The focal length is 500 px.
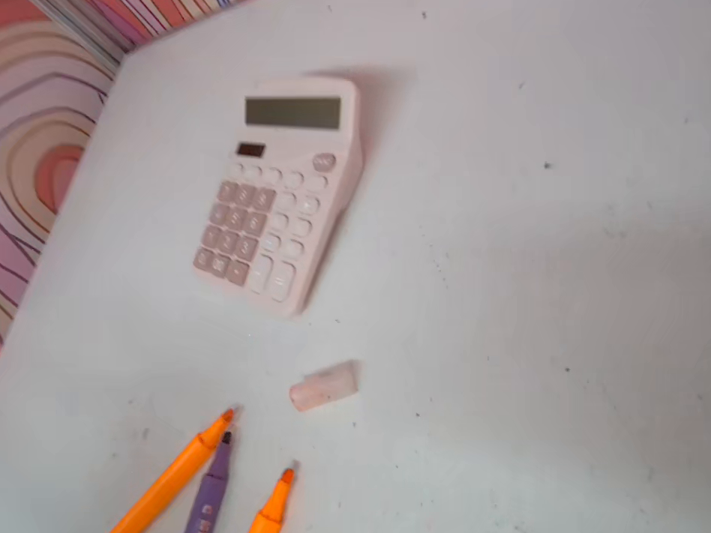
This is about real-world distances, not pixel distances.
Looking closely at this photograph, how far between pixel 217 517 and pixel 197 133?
330mm

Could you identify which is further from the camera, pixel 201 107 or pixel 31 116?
pixel 31 116

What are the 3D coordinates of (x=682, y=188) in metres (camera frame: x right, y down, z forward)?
(0.139, -0.031, 0.241)

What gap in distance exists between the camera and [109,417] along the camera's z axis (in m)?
0.376

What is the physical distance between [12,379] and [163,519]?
0.968ft

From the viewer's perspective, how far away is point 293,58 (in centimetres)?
43.9

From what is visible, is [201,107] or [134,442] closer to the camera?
[134,442]

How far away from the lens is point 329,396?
10.90 inches

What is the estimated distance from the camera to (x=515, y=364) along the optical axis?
0.243 meters

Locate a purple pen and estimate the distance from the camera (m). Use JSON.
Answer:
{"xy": [204, 517], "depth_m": 0.281}

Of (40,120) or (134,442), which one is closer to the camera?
(134,442)

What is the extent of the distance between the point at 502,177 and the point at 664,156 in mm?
71

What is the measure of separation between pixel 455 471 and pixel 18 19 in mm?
697

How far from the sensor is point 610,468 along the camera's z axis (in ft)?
0.686

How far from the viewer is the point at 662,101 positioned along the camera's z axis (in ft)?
0.857

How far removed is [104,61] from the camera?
67.3 centimetres

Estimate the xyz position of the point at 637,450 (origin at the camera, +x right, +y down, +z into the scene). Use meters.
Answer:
(0.107, 0.067, 0.208)

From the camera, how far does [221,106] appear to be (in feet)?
1.548
